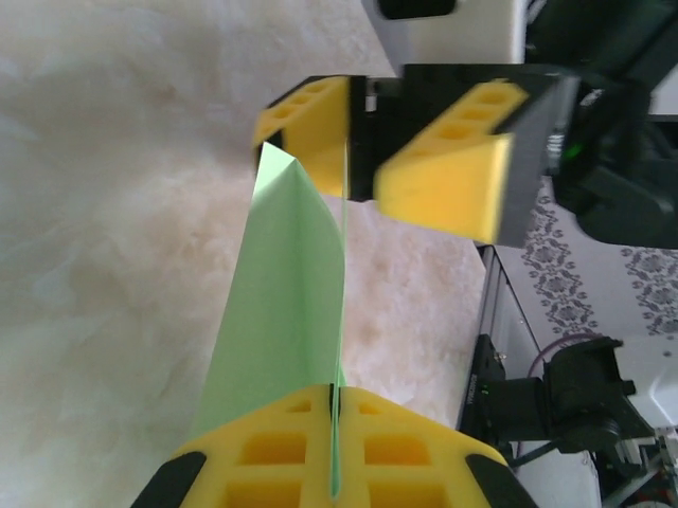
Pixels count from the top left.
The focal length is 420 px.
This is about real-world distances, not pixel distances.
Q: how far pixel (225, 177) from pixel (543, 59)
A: 0.183 m
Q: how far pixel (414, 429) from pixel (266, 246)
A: 0.067 m
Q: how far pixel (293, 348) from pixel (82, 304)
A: 0.101 m
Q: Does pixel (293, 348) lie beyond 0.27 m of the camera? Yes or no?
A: No
